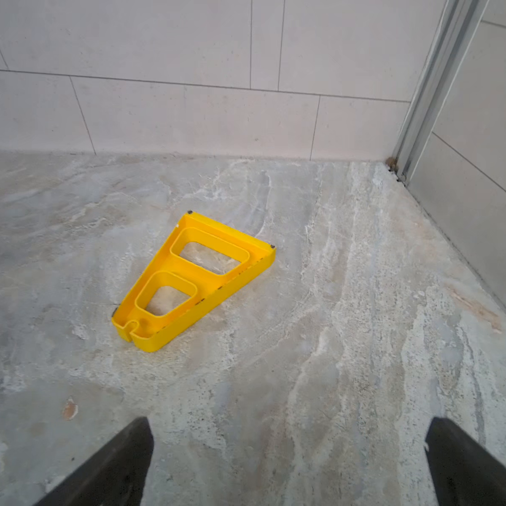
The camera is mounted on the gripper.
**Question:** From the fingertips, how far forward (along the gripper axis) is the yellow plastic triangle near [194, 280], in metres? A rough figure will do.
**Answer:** 0.14 metres.

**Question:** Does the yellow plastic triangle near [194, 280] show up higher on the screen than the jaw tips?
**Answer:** Yes.

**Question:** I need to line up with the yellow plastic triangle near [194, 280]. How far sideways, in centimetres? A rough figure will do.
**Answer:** Probably 8 centimetres to the left.

